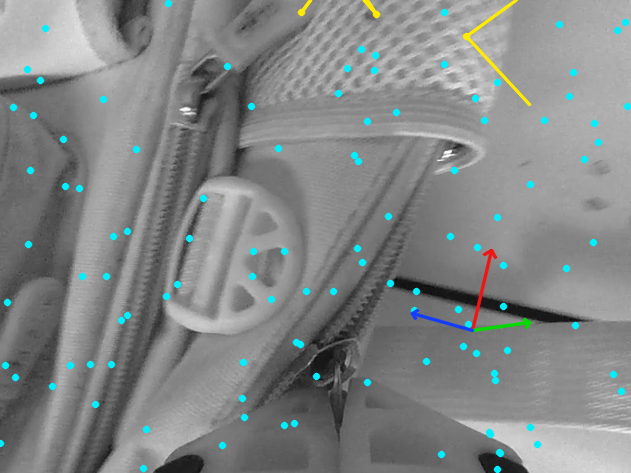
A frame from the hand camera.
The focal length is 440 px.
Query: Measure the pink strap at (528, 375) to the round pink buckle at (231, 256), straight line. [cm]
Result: 8 centimetres
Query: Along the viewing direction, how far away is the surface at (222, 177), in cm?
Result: 10 centimetres
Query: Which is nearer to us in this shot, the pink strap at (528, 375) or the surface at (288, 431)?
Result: the surface at (288, 431)
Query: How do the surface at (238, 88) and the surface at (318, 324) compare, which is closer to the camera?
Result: the surface at (318, 324)
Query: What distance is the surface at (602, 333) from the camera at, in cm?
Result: 10 centimetres
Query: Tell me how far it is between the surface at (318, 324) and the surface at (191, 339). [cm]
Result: 4 centimetres
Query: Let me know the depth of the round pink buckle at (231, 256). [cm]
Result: 9 centimetres
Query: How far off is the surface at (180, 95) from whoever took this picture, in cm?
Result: 10 centimetres
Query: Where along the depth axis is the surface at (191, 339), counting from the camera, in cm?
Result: 10 centimetres
